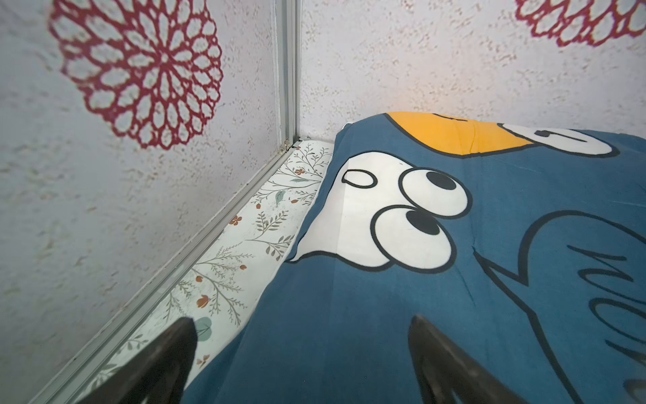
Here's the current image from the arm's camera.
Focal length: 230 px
1. So is the point at (473, 57) further from the camera than 250 mm, would you say?
(A) No
(B) Yes
(B) Yes
2. Camera-to-point at (148, 201) range?
(A) 175 mm
(B) 120 mm
(C) 254 mm
(D) 368 mm
(C) 254 mm
3. which one closer to camera, the point at (160, 115) or the point at (273, 93)?
(A) the point at (160, 115)
(B) the point at (273, 93)
(A) the point at (160, 115)
4. Which is more close to camera, the point at (179, 156) or the point at (468, 67)?
(A) the point at (179, 156)
(B) the point at (468, 67)
(A) the point at (179, 156)
